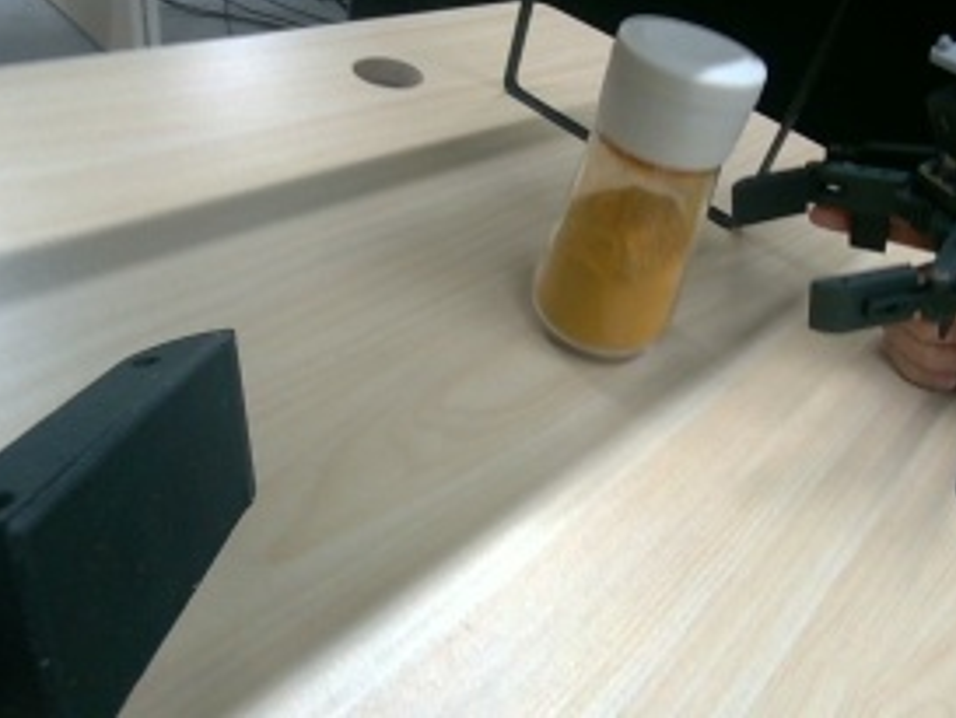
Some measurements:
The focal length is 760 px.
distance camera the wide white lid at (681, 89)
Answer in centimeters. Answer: ~26.8 centimeters
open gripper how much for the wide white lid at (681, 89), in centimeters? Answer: ~5.4 centimeters
